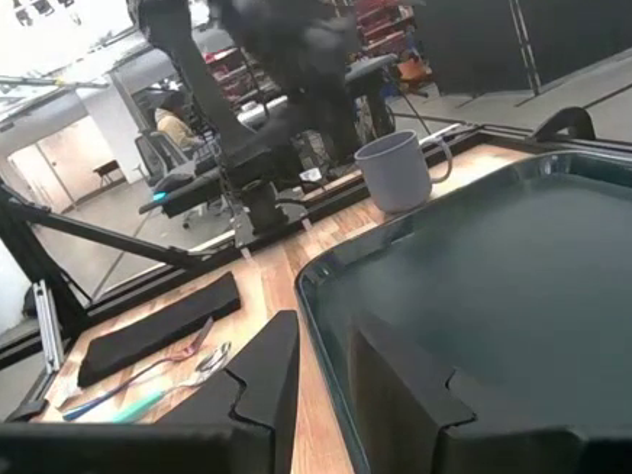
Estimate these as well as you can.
1. Say the depth of the point at (318, 464).
A) 16.9 centimetres
B) 31.7 centimetres
B)
2. Find the distance between the point at (44, 361) and the camera.
A) 66.7 centimetres
B) 17.4 centimetres
C) 34.0 centimetres
D) 8.9 centimetres
A)
3. How do the point at (519, 422) and the point at (551, 290) compare, which is closer to the camera?
A) the point at (551, 290)
B) the point at (519, 422)
B)
4. I need to know: is the point at (528, 471) over 6 centimetres from the camera?
A) Yes
B) No
B)
5. Could you estimate how far the point at (528, 280) is from the camera?
A) 41.1 centimetres
B) 76.0 centimetres
A)
6. What depth would a depth sensor at the camera report for the point at (577, 366)?
A) 7.7 centimetres
B) 12.2 centimetres
C) 19.5 centimetres
D) 31.1 centimetres
D)
7. distance the point at (528, 471) and the point at (519, 422)
1.8 centimetres
